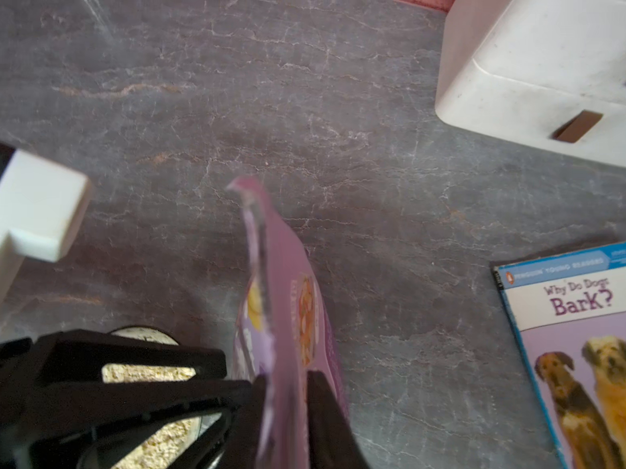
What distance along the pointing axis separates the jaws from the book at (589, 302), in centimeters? 16.1cm forward.
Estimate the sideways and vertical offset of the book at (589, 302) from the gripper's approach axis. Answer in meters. The gripper should go 0.313m right and 0.096m down.
